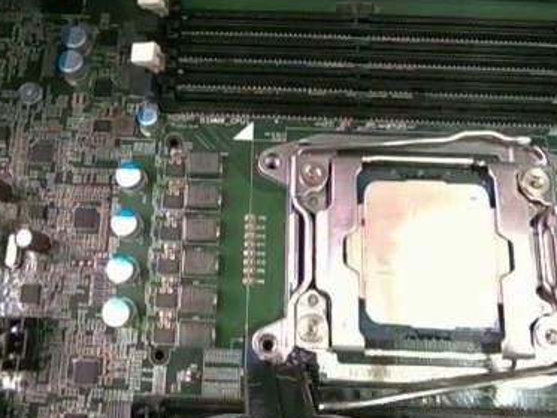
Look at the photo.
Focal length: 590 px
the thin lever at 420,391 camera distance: 7 inches.
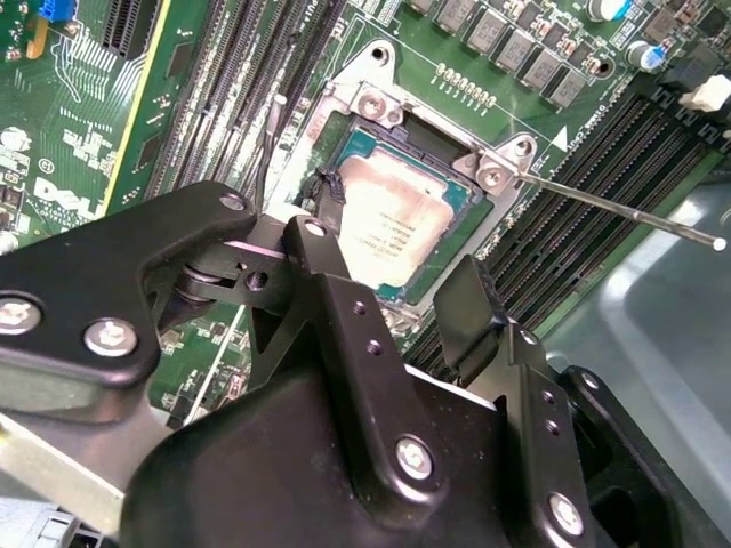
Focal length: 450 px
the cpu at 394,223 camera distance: 6 inches.
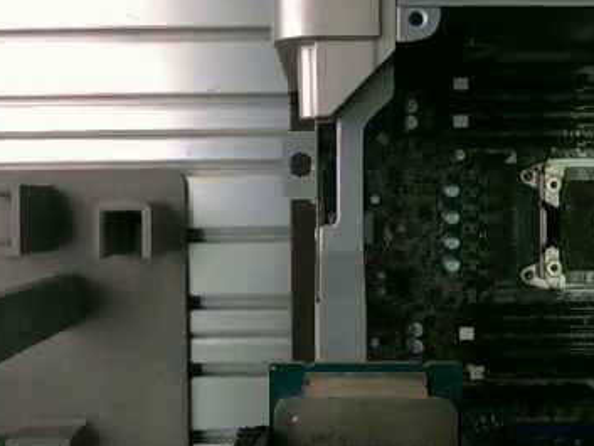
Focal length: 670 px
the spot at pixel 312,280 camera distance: 15 inches.
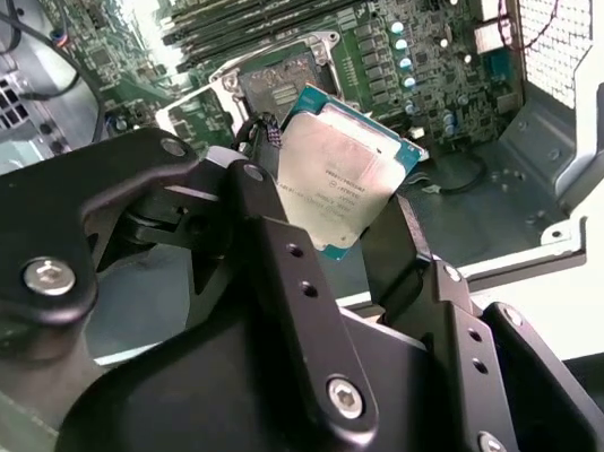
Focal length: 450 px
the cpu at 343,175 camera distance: 6 inches.
